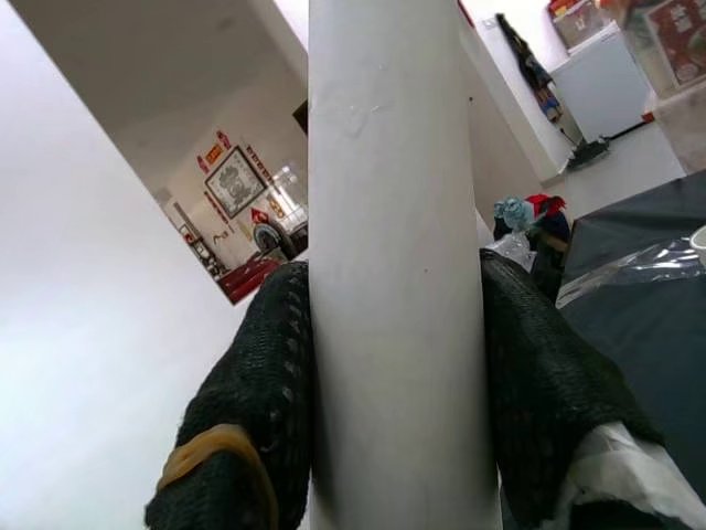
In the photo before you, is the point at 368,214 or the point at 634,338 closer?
the point at 368,214

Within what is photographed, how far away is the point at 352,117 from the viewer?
0.074 metres

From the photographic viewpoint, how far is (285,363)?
0.063 meters

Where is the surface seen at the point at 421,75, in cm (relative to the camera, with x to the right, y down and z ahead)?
(1.1, -3.1, 7.4)

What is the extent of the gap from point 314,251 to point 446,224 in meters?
0.022

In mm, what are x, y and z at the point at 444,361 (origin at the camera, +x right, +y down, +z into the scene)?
(14, 16, 69)

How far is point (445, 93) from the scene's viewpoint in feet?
0.247

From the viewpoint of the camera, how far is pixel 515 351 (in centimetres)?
6.5

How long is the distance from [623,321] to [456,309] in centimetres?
44.5

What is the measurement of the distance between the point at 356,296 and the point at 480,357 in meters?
0.023

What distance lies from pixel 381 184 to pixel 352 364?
2.9 centimetres

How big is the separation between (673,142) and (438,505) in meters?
1.228

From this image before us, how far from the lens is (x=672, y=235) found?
508 millimetres

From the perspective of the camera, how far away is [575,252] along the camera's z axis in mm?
625

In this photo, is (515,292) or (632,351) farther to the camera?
(632,351)

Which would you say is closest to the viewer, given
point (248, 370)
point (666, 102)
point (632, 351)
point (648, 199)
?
point (248, 370)

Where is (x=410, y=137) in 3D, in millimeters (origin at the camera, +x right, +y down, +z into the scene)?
(9, -20, 72)

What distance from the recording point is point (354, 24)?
2.95 inches

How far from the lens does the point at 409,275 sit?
0.230ft

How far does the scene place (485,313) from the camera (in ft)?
0.254

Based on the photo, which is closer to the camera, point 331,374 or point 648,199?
point 331,374

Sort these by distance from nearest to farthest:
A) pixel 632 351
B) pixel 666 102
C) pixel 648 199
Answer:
pixel 632 351, pixel 648 199, pixel 666 102
